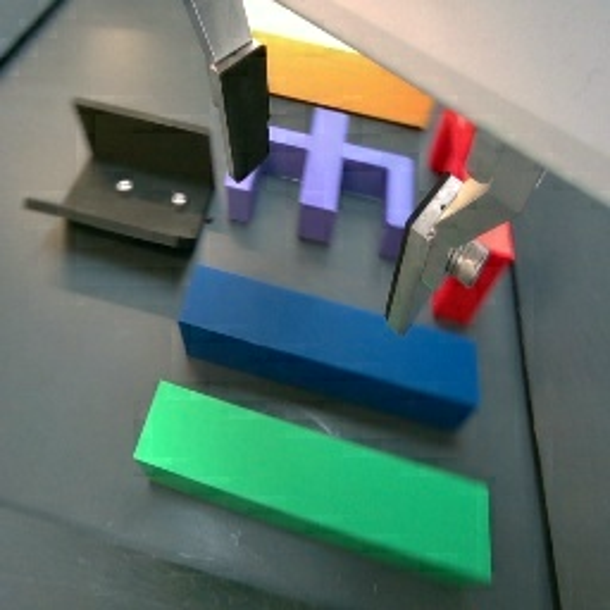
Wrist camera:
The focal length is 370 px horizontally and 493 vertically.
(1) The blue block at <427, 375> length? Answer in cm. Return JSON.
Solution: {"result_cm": 19.6}
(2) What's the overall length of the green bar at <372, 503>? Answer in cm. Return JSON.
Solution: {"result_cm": 19.8}
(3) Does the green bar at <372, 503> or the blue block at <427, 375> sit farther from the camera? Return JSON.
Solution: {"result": "blue block"}
